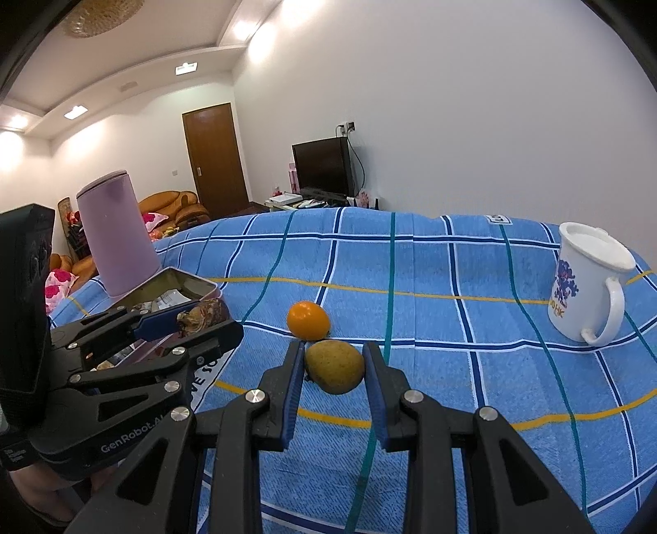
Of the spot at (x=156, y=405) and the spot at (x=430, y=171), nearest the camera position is the spot at (x=156, y=405).
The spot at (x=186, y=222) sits 2.91 meters from the camera.
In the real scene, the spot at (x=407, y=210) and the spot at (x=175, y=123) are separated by 4.01 meters, point to point.
